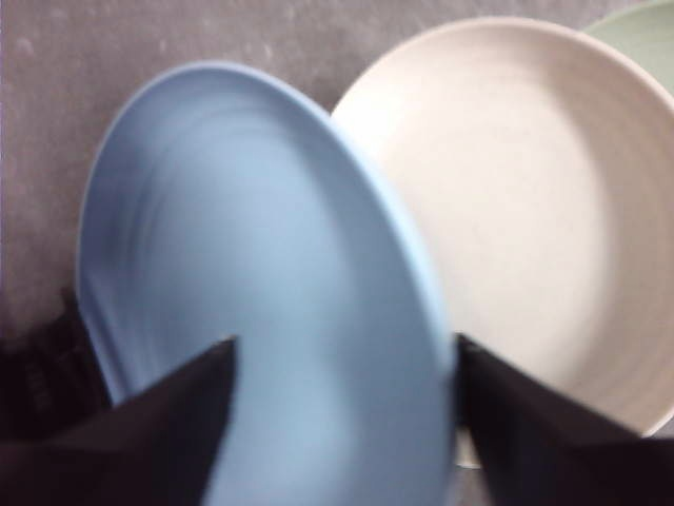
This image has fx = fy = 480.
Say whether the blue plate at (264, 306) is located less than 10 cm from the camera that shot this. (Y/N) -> N
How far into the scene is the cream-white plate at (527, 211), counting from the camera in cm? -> 22.3
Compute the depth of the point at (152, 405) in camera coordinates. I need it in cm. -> 9.2
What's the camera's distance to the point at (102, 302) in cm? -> 22.8
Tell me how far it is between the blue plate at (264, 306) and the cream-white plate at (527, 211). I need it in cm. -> 13.0
